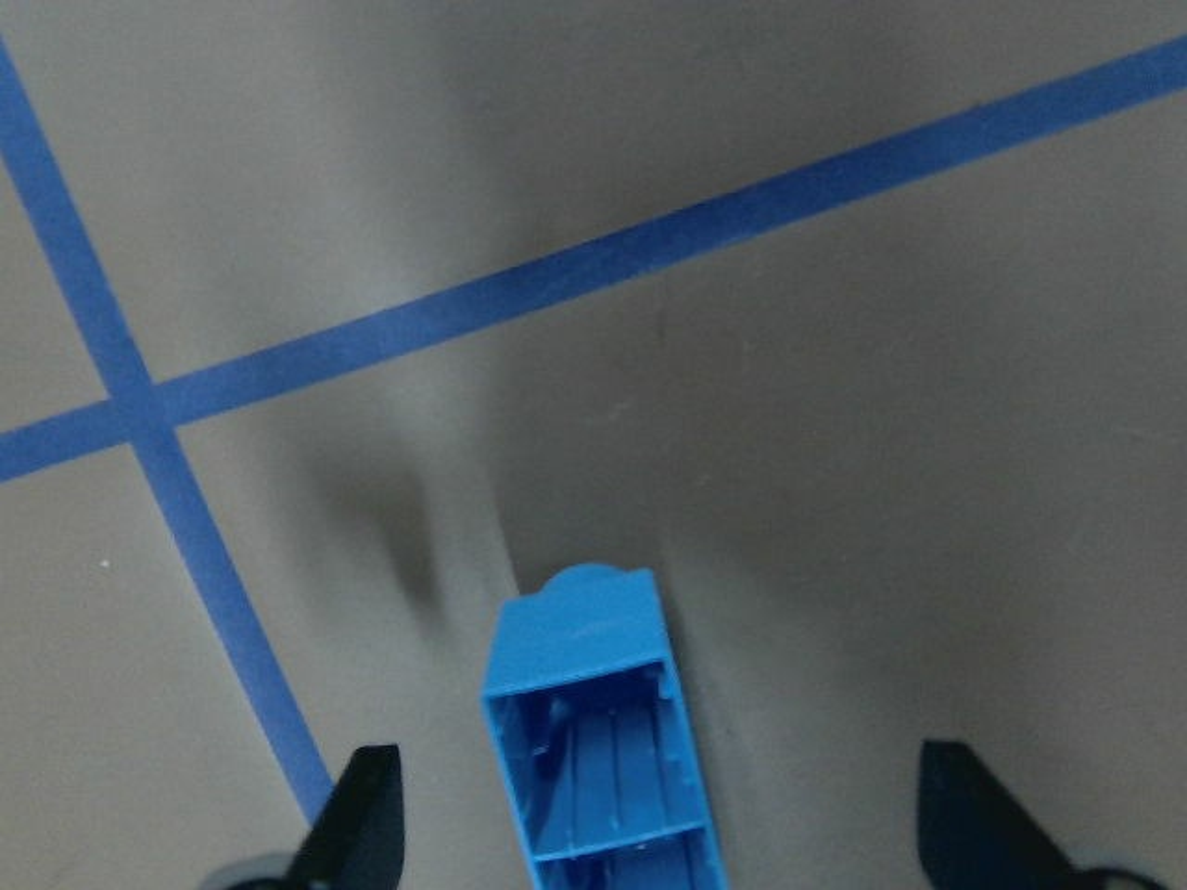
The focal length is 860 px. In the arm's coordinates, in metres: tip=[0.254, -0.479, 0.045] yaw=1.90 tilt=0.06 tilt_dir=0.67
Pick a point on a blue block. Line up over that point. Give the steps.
Blue block: pixel (583, 699)
Where the gripper would land: (665, 756)
Error right in the image ≈ -0.016 m
Error up in the image ≈ 0.003 m
Image right, in the arm's axes = (cos(yaw), sin(yaw)) = (cos(1.90), sin(1.90)) = (-0.323, 0.946)
Image up, in the arm's axes = (-sin(yaw), cos(yaw)) = (-0.946, -0.323)
Move = error right × image right + error up × image up = -0.016 × (-0.323, 0.946) + 0.003 × (-0.946, -0.323) = (0.002, -0.016) m
Target = tip + move = (0.254, -0.479) + (0.002, -0.016) = (0.256, -0.495) m
Length of the move = √(0.002² + (-0.016)²) = 0.016 m
Lined up to begin with (within 0.02 m)? 0.016 < 0.02, so yes
